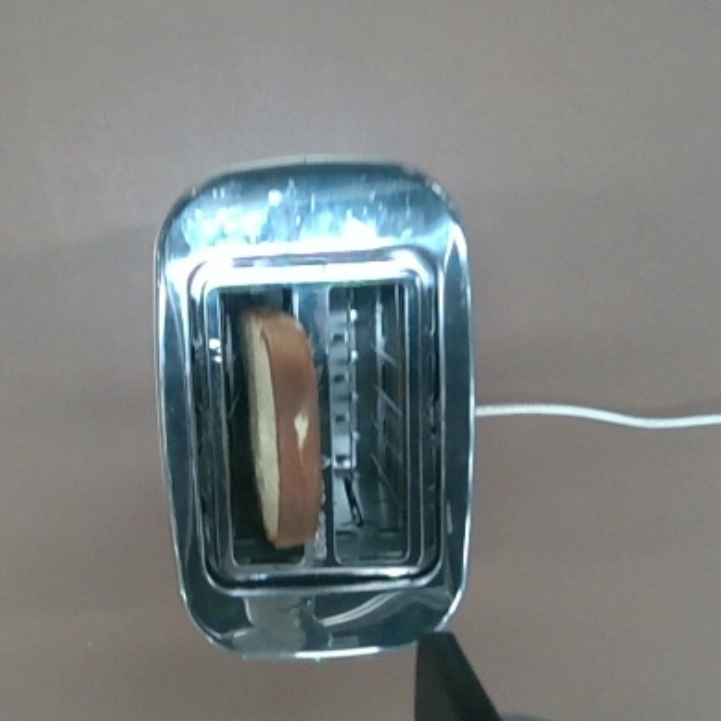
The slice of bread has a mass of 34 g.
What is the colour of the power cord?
White
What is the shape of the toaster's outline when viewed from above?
The outline is a rectangle with rounded corners.
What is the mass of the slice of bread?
The slice of bread has a mass of 34 g.
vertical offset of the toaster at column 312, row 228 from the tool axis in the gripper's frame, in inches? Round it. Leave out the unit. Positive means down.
-4
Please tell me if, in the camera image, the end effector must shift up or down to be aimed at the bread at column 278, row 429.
up
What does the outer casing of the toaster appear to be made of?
The outer casing appears to be made of polished metal.
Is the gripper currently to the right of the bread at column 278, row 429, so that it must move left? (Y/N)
N.
